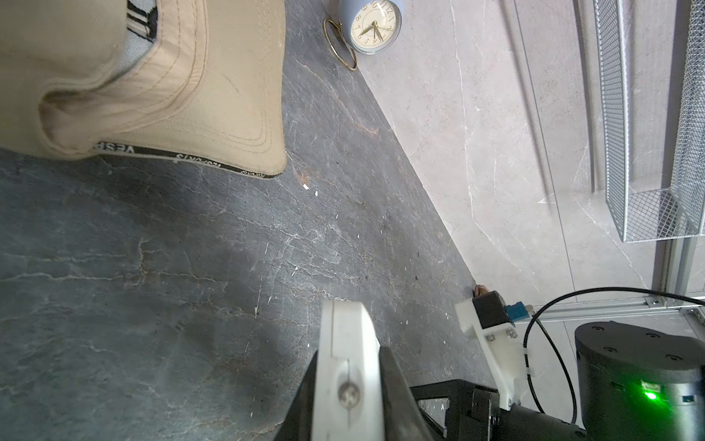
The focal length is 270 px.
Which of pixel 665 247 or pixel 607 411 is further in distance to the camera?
pixel 665 247

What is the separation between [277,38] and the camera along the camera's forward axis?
0.737 feet

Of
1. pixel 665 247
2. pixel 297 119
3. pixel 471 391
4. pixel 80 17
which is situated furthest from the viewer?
pixel 665 247

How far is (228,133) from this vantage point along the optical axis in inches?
6.26

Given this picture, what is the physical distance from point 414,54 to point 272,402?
0.465 m

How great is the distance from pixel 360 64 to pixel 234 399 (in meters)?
0.442

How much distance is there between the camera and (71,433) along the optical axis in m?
0.103

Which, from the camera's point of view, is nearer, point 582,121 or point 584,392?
point 584,392

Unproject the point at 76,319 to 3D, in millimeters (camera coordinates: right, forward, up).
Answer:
(-114, 111, -38)

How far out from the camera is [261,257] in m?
0.190

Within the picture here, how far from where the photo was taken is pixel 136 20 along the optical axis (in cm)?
14.9

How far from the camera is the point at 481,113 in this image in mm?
470

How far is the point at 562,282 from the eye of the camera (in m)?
0.750

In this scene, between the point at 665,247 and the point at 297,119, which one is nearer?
the point at 297,119

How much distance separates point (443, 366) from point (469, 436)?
0.704 feet

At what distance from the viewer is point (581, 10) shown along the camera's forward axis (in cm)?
35.1

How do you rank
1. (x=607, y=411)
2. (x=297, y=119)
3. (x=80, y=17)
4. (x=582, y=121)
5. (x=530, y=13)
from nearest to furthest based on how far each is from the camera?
(x=80, y=17) → (x=607, y=411) → (x=297, y=119) → (x=530, y=13) → (x=582, y=121)

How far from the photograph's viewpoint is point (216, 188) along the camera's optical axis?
17.5cm

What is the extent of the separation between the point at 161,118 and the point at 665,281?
102.8 centimetres

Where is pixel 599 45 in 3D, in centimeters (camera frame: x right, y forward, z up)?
(33.4, 35.2, 22.0)

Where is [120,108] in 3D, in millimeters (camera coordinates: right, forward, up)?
(-95, 108, 43)

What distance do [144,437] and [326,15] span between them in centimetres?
44.6

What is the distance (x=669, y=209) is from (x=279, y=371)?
2.168 ft
